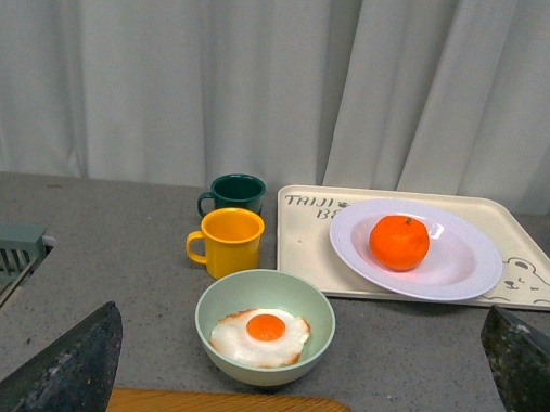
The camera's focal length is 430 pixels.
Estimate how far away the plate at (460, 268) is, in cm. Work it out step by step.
Physical span ≈ 22.5 cm
Edges: (331, 224), (500, 275)
Span in pixels = sqrt((500 - 331)^2 + (275 - 224)^2) = 177 px
Depth = focal length * physical span / span in pixels = 430 * 22.5 / 177 = 54.7 cm
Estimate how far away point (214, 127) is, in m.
0.698
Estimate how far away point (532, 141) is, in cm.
65.4
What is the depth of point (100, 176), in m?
0.759
